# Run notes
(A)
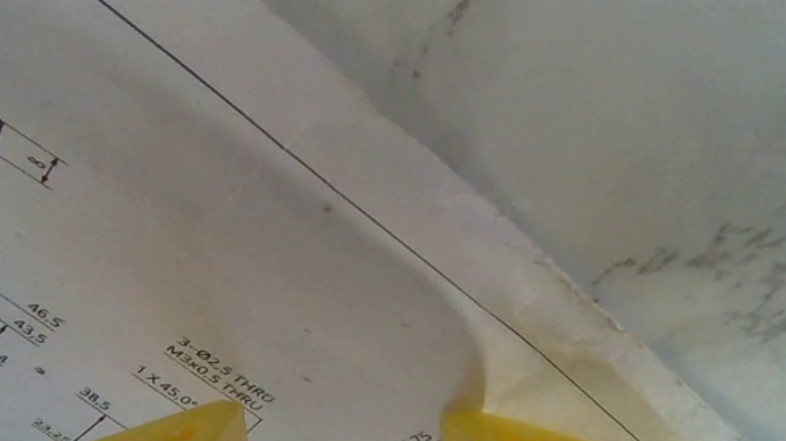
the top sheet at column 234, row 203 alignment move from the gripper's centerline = Left 14 mm, up 40 mm
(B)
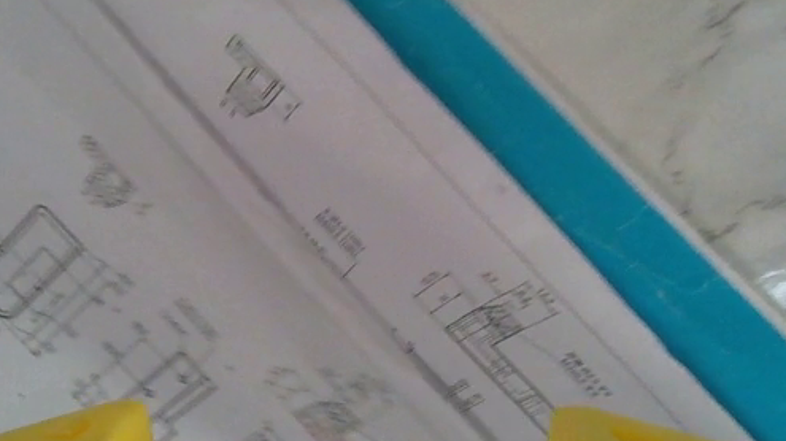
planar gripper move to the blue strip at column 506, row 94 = Right 35 mm, up 33 mm
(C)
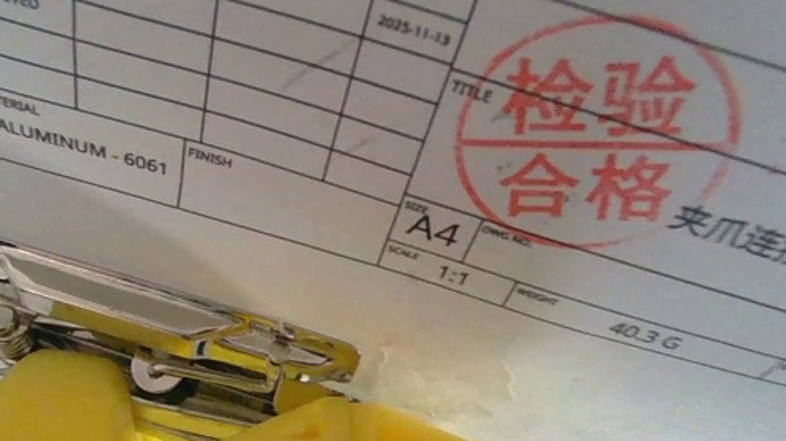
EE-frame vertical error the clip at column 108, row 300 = Up 23 mm
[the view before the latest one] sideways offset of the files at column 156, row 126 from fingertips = Left 59 mm
